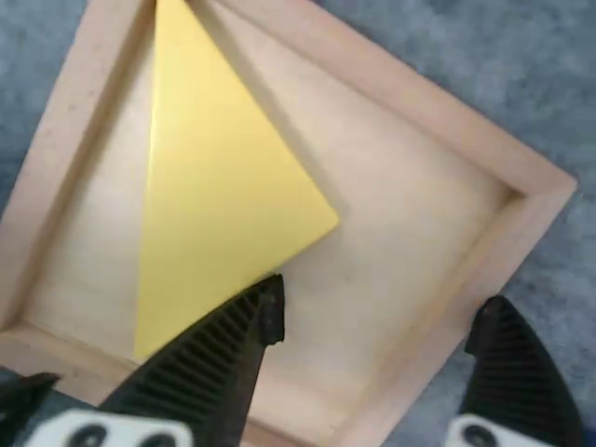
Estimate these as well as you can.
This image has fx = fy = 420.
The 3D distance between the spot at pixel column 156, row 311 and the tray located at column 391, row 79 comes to 84 millimetres.
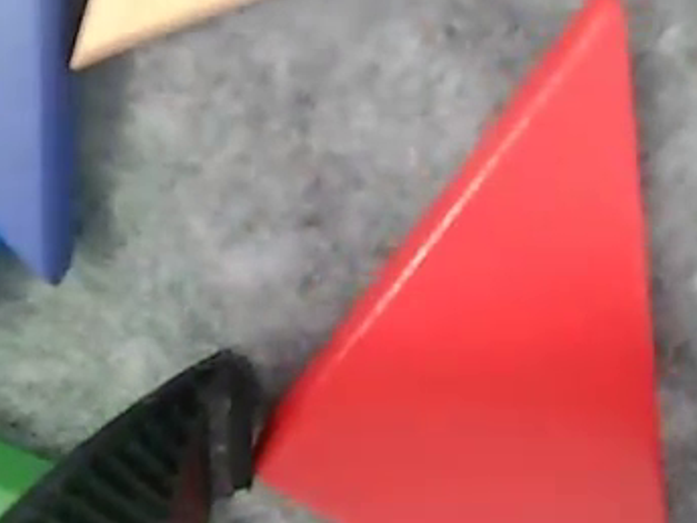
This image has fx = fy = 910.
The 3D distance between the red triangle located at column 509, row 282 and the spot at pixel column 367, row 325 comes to 18 millimetres.
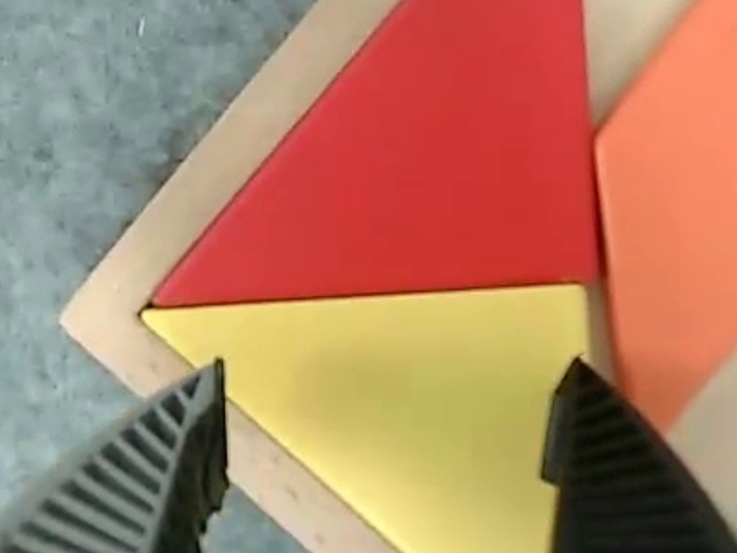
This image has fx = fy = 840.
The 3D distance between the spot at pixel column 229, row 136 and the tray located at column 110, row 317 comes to 34 millimetres.
